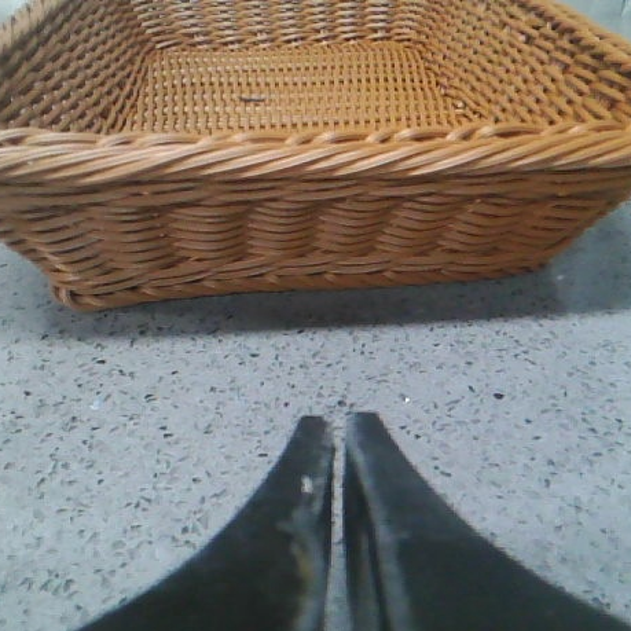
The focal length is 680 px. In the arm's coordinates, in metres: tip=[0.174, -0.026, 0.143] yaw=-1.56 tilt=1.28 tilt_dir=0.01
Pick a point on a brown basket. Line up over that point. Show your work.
Brown basket: pixel (308, 151)
Where the gripper would land: (325, 612)
Offset right in the image ≈ -0.008 m
Offset up in the image ≈ 0.086 m
Image right, in the arm's axes = (cos(yaw), sin(yaw)) = (cos(-1.56), sin(-1.56)) = (0.011, -1.000)
Image up, in the arm's axes = (-sin(yaw), cos(yaw)) = (1.000, 0.011)
Move = offset right * image right + offset up * image up = -0.008 * (0.011, -1.000) + 0.086 * (1.000, 0.011) = (0.086, 0.009) m
Target = tip + move = (0.174, -0.026) + (0.086, 0.009) = (0.260, -0.017) m
Length of the move = sqrt(0.086^2 + 0.009^2) = 0.086 m
Lined up before the move (within 0.02 m)? 0.086 >= 0.02, so no
